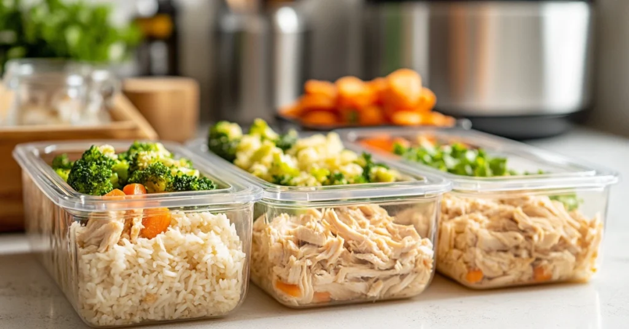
> For a two-finger grasp, how wide is the steamed broccoli floret near x=93, y=172, in cm?
3.0 centimetres
> Along whichever side is longest, how long is the clear plastic meal prep container near x=513, y=213, in cm?
18.3 centimetres
> camera to the cooked chicken shreds pile near x=339, y=256 distance pls
Measure in cm.
79.7 centimetres
> How far does the steamed broccoli floret near x=93, y=172 lie from the point of view of this shot, in cm?
79.4 centimetres
